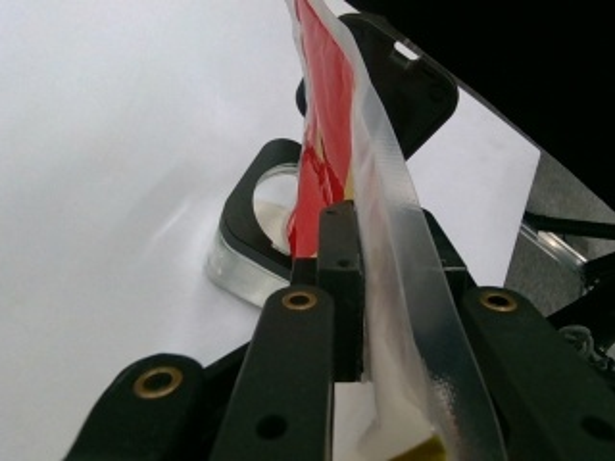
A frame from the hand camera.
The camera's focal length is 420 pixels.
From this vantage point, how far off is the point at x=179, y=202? Around 296 mm.
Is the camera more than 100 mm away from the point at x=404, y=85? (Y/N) Y.
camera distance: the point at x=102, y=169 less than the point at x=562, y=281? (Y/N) Y.
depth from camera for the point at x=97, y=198 Around 278 mm.
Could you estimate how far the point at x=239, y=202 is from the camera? Around 219 mm.
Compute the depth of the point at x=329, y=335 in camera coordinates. Around 68 mm.
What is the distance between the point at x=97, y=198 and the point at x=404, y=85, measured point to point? Around 206 mm.
